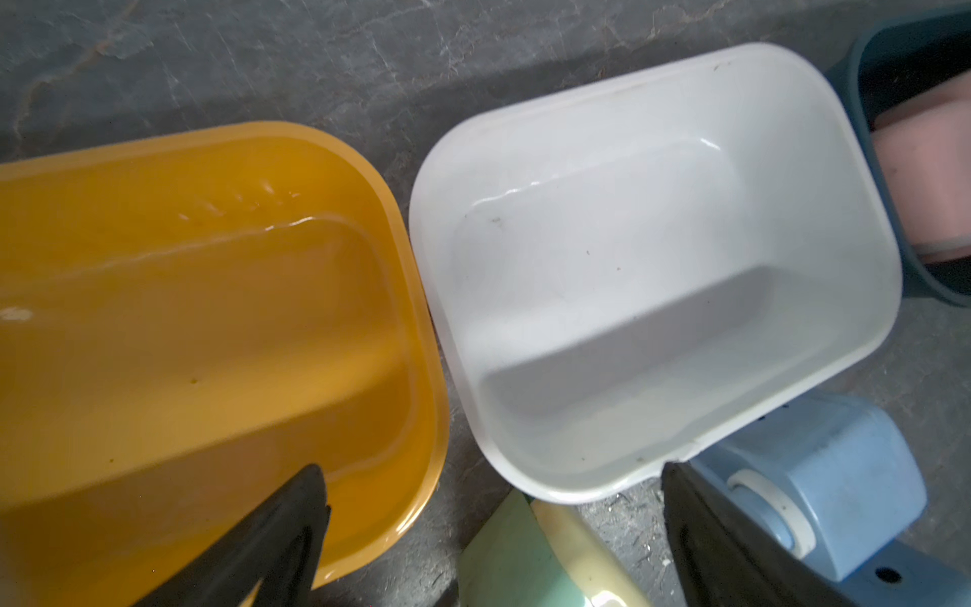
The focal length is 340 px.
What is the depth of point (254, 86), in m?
0.20
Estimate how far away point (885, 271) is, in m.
0.18
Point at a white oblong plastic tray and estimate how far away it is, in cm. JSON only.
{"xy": [655, 247], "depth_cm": 22.8}
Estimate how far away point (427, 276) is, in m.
0.14
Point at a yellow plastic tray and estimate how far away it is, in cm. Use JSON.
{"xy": [217, 338], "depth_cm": 17.8}
